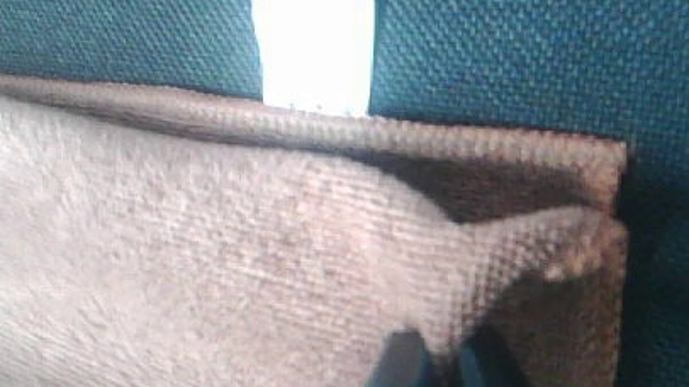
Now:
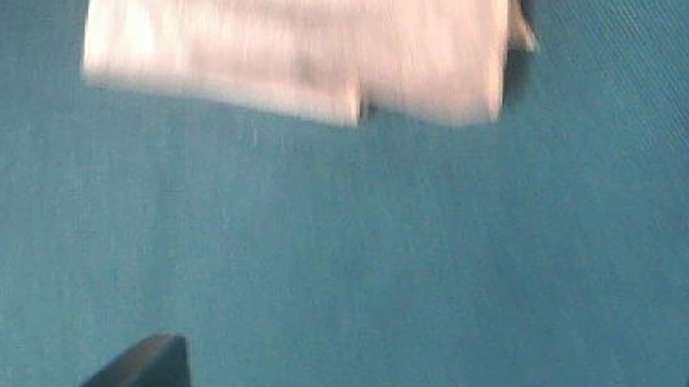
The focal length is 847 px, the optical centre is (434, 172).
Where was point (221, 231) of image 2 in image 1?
out of view
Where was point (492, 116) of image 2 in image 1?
out of view
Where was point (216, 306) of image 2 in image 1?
out of view
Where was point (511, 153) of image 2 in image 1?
out of view
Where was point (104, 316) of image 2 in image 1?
out of view
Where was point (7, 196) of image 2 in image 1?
out of view
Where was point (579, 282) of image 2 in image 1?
out of view
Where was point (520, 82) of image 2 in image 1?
out of view
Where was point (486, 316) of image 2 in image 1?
out of view
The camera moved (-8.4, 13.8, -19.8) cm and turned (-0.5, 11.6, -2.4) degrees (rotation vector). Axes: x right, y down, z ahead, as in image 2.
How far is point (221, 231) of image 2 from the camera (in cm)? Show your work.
In image 1: out of view, so can't triangulate
Depth ≈ 40.5 cm
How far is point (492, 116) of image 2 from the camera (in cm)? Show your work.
In image 1: out of view, so can't triangulate
Depth ≈ 37.0 cm
